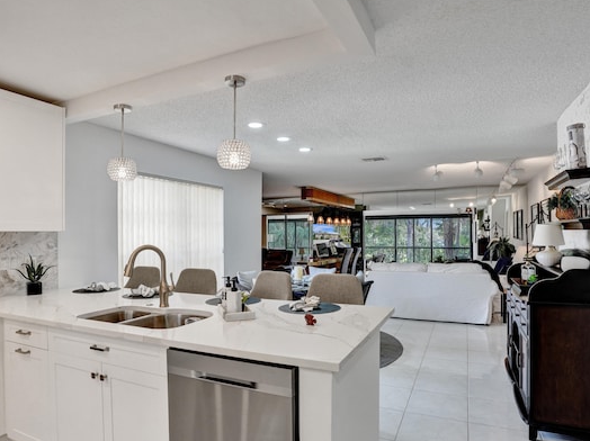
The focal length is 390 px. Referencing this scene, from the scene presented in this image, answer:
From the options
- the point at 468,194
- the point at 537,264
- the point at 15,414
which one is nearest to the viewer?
the point at 15,414

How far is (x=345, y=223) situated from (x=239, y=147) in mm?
9263

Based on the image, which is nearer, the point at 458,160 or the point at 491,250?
the point at 458,160

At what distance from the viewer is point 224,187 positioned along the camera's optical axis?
573 centimetres

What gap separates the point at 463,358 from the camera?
4172 millimetres

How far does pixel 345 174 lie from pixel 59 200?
4.99 metres

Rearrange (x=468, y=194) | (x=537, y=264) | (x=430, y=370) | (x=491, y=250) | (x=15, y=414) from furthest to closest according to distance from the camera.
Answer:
(x=468, y=194), (x=491, y=250), (x=430, y=370), (x=537, y=264), (x=15, y=414)

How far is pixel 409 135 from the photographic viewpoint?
14.5 ft

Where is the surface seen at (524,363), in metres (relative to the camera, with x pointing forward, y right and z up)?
(2.77, 1.62, -1.02)

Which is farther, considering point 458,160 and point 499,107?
point 458,160

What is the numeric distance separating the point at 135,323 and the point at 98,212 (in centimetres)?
195

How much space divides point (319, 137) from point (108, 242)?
2.52m

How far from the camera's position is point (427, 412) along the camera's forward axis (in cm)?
292

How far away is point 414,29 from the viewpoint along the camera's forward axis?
85.6 inches

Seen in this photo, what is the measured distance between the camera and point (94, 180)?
3.76 metres

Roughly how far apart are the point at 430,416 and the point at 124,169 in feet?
10.0

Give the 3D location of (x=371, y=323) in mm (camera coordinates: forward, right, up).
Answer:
(2054, 400, -546)

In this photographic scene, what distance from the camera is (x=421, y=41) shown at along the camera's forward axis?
2302 mm

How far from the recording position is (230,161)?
266 centimetres

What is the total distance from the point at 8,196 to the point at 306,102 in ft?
7.74

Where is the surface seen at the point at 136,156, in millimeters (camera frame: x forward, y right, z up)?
(4285, -1745, 696)

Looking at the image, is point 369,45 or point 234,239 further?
point 234,239

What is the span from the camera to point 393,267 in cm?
620
